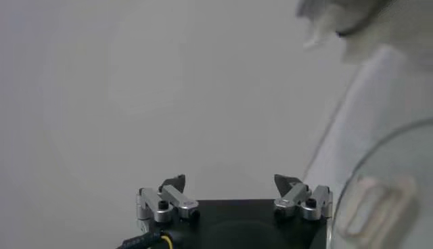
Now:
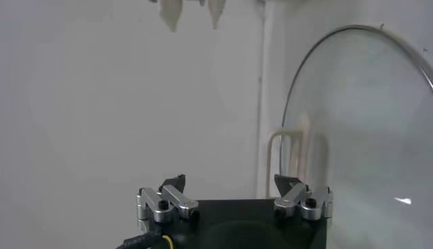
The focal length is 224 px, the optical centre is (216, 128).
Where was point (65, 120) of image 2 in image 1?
[151, 77]
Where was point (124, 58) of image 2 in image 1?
[222, 42]
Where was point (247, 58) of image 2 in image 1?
[334, 82]
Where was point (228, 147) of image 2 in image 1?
[281, 156]
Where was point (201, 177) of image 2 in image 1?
[247, 172]
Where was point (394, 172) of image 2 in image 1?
out of view
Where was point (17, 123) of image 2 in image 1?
[112, 66]
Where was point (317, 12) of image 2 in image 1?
out of view
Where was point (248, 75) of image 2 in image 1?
[328, 98]
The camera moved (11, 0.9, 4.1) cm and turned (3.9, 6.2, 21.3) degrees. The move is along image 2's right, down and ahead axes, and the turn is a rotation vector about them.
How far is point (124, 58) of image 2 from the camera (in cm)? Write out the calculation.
In image 1: (222, 42)
Lens distortion: small
Without the rotation = (222, 42) rotated by (-3.9, -6.2, -21.3) degrees = (170, 66)
Disparity in x = 170 - 124 = 46 px
Pixels from centre = 170 - 216 = -46 px
Depth = (focal length * move right - pixels from centre * move ahead) / disparity = (224 * 11 - (-46) * 4.1) / 46 = (2464 - (-188.6)) / 46 = 2652.6 / 46 = 57.7 cm
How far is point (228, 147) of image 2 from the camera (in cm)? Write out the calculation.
In image 1: (281, 156)
Lens distortion: small
Without the rotation = (281, 156) rotated by (-3.9, -6.2, -21.3) degrees = (265, 150)
Disparity in x = 265 - 228 = 37 px
Pixels from centre = 265 - 216 = 49 px
Depth = (focal length * move right - pixels from centre * move ahead) / disparity = (224 * 11 - 49 * 4.1) / 37 = (2464 - 200.9) / 37 = 2263.1 / 37 = 61.2 cm
